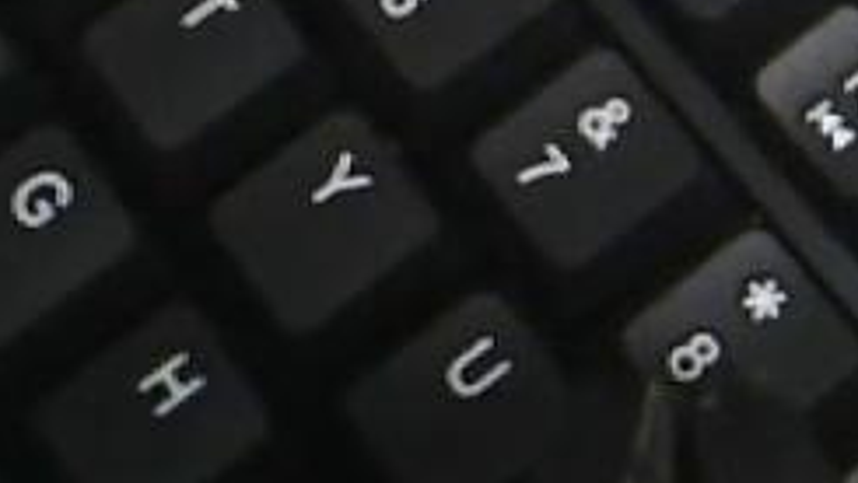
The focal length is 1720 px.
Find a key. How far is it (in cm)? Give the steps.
Pixel: (457, 414)
Endpoints: (382, 477), (545, 349)
Size in pixels = √((545 − 382)² + (477 − 349)²) = 207 px
Real size ≈ 1.5 cm
Distance from the camera = focal length × real size / size in pixels = 1720 × 1.5 / 207 = 12.5 cm
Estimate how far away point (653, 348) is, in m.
0.13
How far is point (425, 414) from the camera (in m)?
0.13
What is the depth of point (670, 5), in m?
0.14
